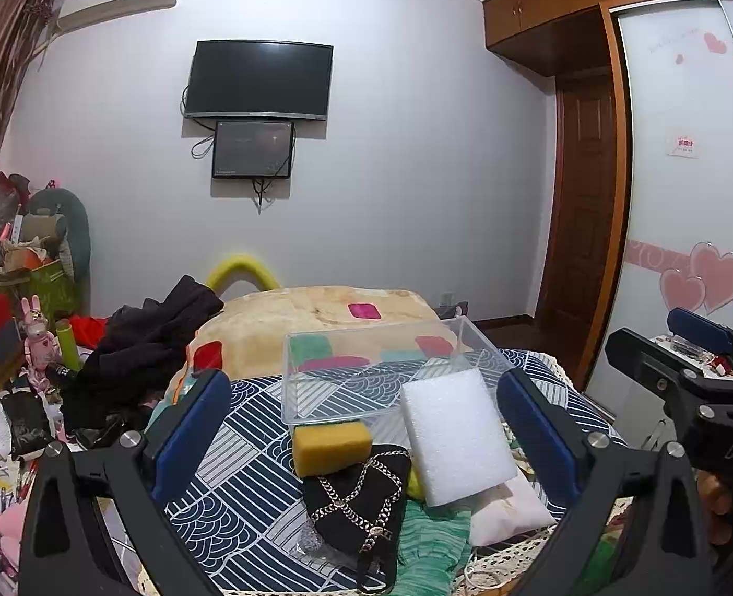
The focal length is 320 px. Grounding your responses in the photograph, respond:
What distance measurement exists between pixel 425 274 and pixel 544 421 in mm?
1926

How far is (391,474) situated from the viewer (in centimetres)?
22.9

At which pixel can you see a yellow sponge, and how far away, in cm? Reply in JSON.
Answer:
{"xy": [332, 444], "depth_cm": 24.5}

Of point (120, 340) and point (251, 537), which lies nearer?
point (251, 537)

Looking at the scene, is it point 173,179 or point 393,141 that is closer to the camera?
point 173,179

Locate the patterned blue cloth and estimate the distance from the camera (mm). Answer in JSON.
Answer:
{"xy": [239, 460], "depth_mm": 294}

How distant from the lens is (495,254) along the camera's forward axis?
6.900ft

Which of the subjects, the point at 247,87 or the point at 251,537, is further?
the point at 247,87

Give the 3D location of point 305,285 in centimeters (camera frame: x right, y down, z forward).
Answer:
(-33.3, -6.7, 173.9)

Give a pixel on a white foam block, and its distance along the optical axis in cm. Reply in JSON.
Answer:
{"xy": [456, 439], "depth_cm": 24.0}

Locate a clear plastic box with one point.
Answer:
(391, 366)

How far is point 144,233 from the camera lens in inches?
53.21

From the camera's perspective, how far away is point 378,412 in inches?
11.13

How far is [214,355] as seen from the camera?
0.648m

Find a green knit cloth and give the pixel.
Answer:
(427,564)

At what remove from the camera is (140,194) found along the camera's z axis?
128.0 centimetres

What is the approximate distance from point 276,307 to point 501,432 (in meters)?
0.688

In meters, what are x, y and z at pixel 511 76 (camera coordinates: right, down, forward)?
(1.042, -1.554, 1.708)

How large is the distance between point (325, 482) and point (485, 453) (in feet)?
0.452

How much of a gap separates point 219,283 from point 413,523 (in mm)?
1582

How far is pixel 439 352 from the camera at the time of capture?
0.463 meters

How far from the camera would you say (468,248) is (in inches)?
79.26

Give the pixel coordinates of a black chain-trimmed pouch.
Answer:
(359,497)
